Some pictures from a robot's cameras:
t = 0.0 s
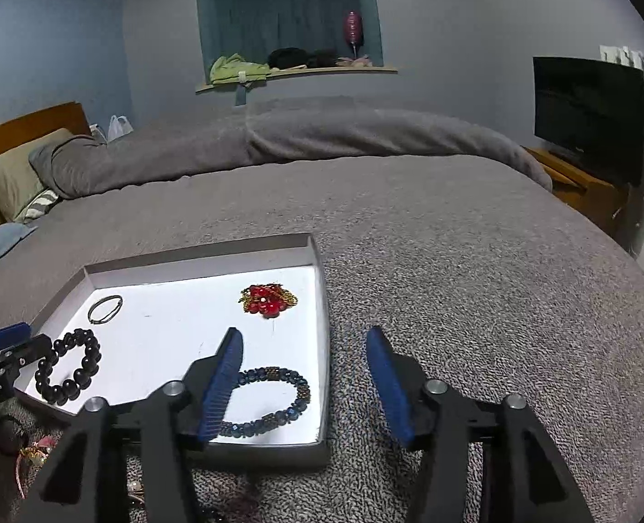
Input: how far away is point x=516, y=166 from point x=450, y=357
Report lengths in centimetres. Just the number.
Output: 67.1
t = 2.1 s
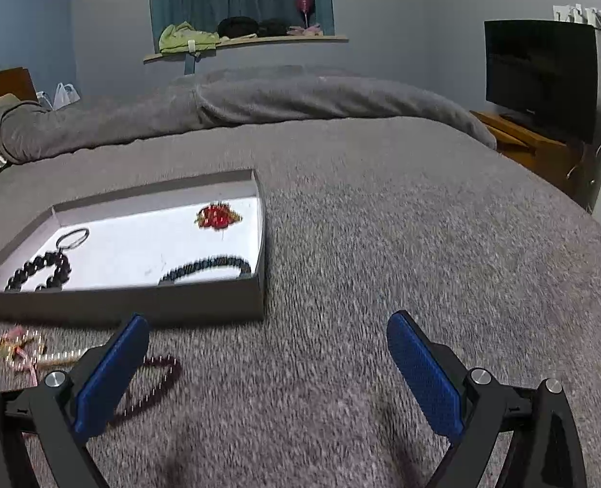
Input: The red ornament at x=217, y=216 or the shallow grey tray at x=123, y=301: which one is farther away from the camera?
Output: red ornament
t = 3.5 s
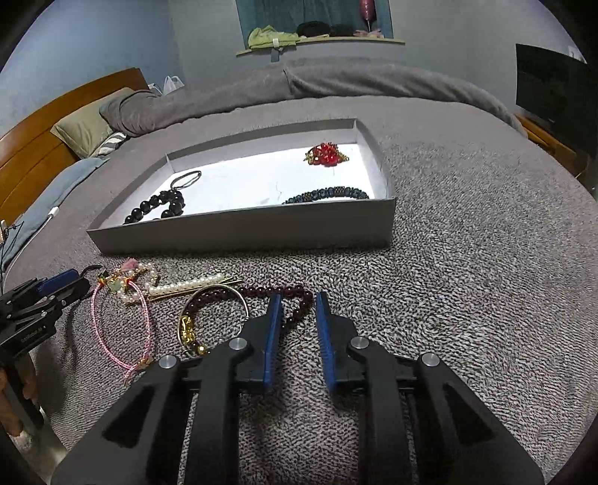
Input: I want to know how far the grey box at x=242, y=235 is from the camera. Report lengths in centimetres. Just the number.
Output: 14.5
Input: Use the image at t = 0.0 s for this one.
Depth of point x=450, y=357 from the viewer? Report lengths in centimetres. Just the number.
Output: 16.3
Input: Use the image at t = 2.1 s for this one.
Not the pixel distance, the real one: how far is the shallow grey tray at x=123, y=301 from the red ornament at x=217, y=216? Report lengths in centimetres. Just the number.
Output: 13.8
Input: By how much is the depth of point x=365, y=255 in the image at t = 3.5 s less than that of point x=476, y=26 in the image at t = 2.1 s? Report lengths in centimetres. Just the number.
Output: 108.8
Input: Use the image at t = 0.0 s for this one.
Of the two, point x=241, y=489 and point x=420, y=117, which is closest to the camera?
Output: point x=241, y=489
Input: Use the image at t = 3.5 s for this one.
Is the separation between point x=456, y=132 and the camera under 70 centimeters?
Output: yes
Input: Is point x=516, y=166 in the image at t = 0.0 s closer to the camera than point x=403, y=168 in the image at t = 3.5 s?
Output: no
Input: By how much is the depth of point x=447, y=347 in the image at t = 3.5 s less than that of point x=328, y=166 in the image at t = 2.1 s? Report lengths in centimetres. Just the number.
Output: 32.3
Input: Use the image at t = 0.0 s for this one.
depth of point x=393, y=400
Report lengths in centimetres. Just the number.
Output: 7.7
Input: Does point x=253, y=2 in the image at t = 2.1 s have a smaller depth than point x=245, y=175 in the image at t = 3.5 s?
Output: no
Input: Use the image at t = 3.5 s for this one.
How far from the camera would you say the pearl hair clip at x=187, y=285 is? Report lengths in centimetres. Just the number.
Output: 13.5
